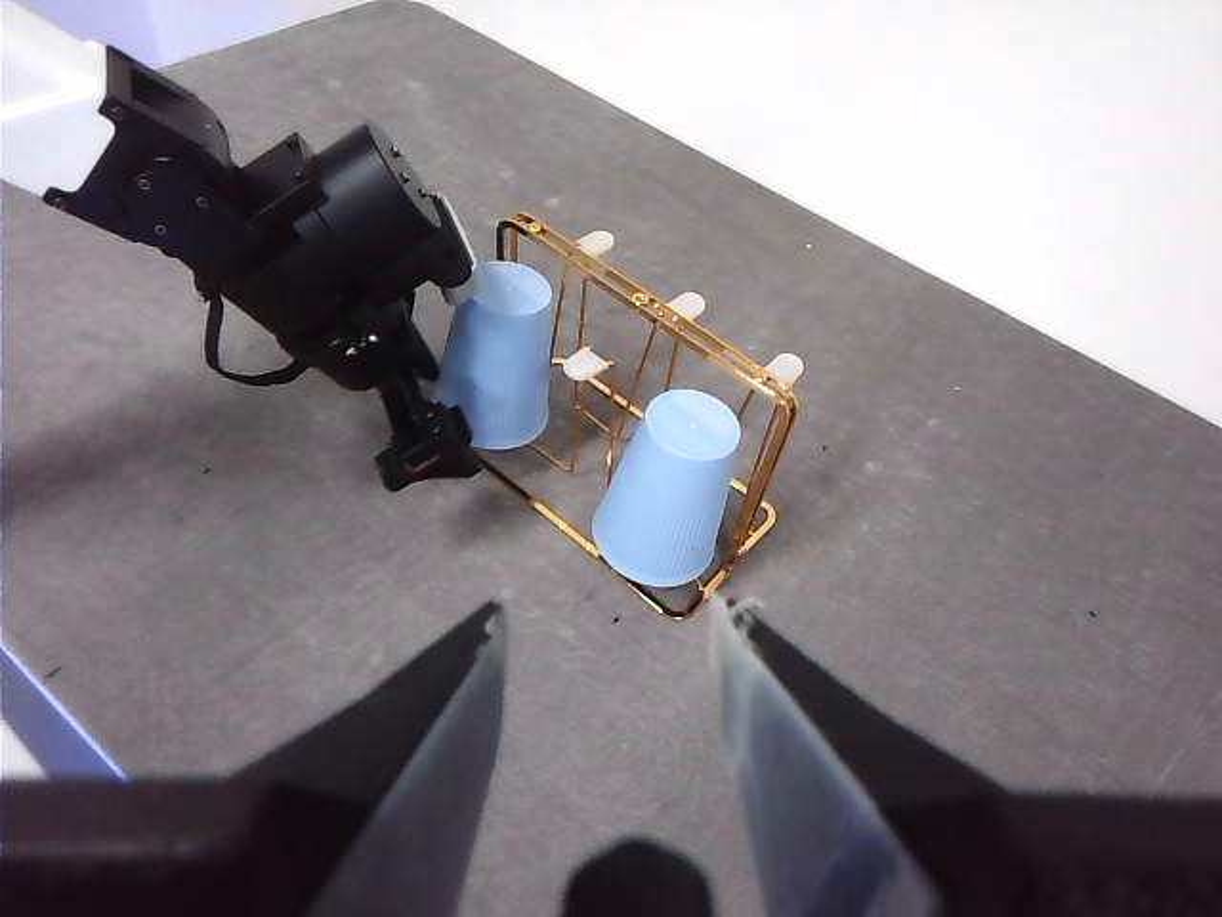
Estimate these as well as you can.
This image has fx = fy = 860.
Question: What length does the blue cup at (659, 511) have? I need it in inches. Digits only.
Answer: 4.9

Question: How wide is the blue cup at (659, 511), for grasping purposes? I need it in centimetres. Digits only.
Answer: 6.7

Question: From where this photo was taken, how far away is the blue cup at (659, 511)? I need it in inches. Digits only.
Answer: 19.4

